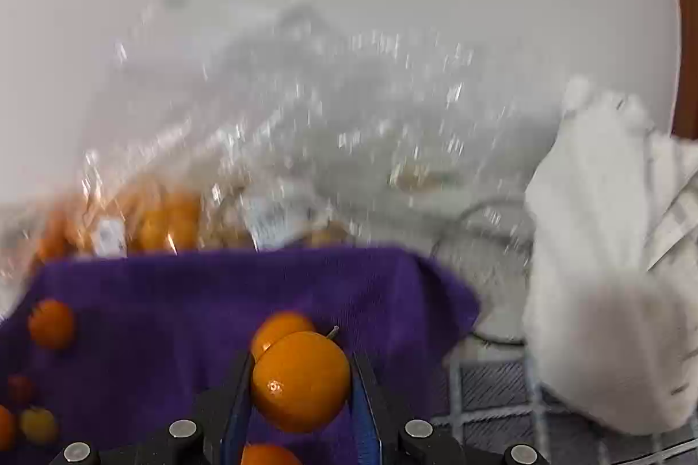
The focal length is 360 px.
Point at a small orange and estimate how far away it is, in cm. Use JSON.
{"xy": [285, 322], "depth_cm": 18.0}
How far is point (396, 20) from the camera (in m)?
0.238
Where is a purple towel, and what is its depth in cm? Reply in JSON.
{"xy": [160, 325], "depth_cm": 23.6}
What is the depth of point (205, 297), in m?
0.235
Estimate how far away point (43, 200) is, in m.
0.363
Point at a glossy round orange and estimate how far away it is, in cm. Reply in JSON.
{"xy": [301, 382], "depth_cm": 10.0}
